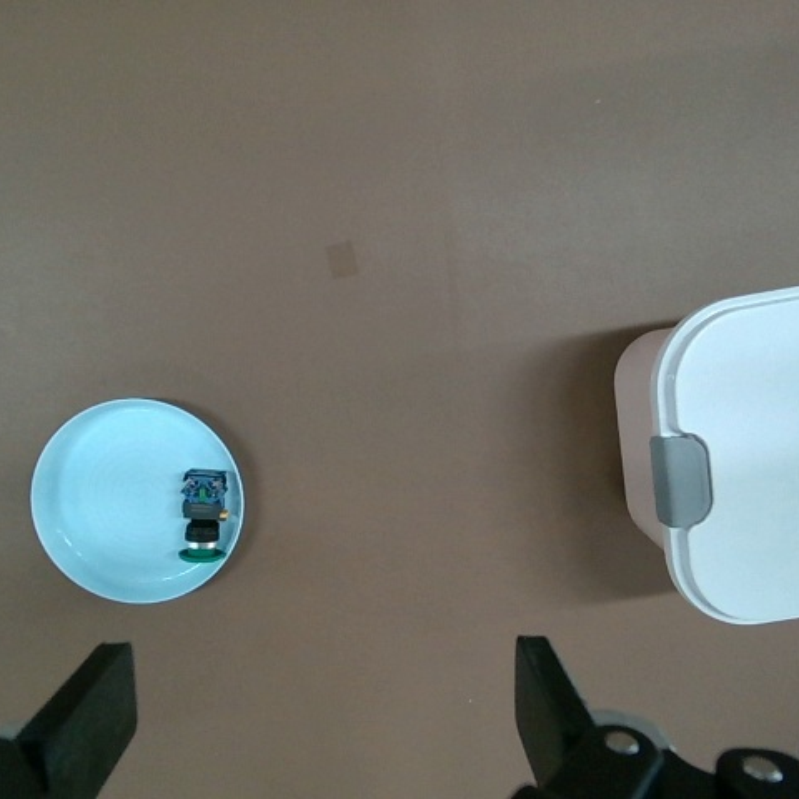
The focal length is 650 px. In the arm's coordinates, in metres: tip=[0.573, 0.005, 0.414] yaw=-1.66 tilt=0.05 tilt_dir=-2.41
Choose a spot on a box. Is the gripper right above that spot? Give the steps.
Box: pixel (781, 448)
Spot straight below the gripper: (341, 417)
Gap right in the image ~ 0.306 m
Gap up in the image ~ -0.009 m
Image right, in the arm's axes = (cos(yaw), sin(yaw)) = (cos(-1.66), sin(-1.66)) = (-0.089, -0.996)
Image up, in the arm's axes = (-sin(yaw), cos(yaw)) = (0.996, -0.089)
Move = gap right * image right + gap up * image up = 0.306 * (-0.089, -0.996) + (-0.009) * (0.996, -0.089) = (-0.036, -0.304) m
Target = tip + move = (0.573, 0.005) + (-0.036, -0.304) = (0.537, -0.299) m
Distance to move = sqrt((-0.036)**2 + (-0.304)**2) = 0.306 m
Lined up (within 0.02 m)? 0.306 >= 0.02, so no
